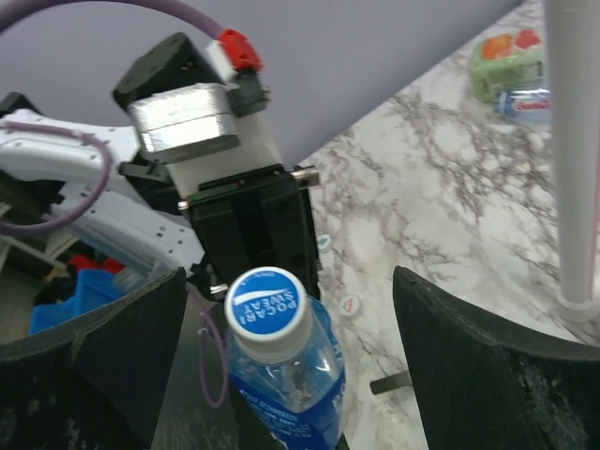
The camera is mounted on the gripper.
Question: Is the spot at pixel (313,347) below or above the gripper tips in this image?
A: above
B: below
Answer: B: below

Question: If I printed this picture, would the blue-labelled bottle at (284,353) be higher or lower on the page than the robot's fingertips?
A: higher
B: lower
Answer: B: lower

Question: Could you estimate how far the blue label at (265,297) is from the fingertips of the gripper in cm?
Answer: 1.9 centimeters

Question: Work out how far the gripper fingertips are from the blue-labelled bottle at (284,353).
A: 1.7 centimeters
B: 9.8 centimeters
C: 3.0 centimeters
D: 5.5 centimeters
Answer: C: 3.0 centimeters

